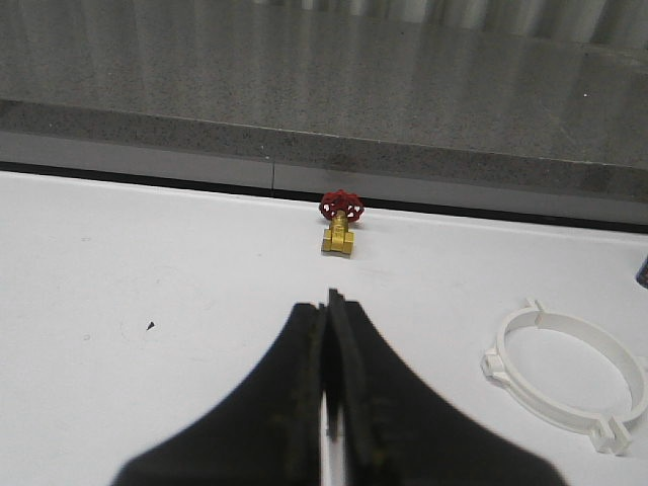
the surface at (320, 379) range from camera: 91 millimetres
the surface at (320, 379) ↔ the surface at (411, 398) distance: 20 millimetres
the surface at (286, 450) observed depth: 62 millimetres
